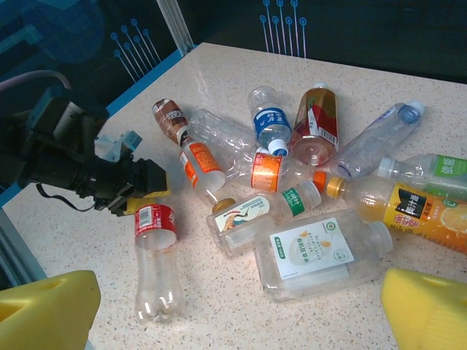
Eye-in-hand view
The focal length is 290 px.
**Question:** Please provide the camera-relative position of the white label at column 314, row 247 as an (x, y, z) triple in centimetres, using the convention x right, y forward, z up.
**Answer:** 9.6, 34.4, -8.4

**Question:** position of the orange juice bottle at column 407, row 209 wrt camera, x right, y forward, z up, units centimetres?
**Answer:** 20.5, 33.6, -3.8

